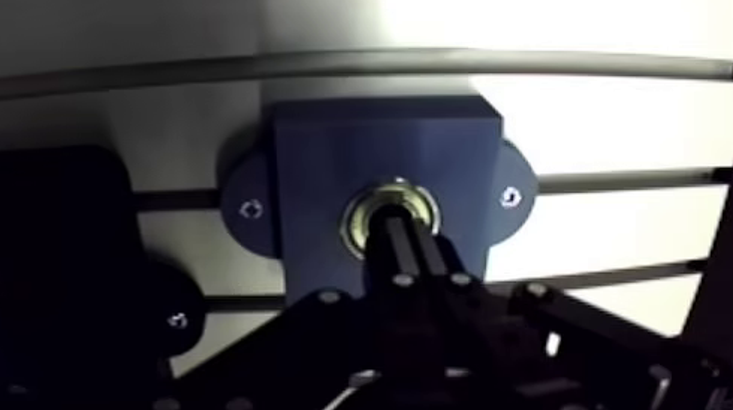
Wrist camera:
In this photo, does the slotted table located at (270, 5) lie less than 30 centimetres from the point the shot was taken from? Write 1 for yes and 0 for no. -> 1
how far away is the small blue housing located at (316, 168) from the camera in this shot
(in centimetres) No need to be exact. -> I'd say 18 centimetres.
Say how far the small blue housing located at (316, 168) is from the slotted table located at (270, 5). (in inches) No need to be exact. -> roughly 2 inches
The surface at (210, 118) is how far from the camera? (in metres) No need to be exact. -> 0.20 metres or so.
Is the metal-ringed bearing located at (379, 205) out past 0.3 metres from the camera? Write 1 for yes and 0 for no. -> 0
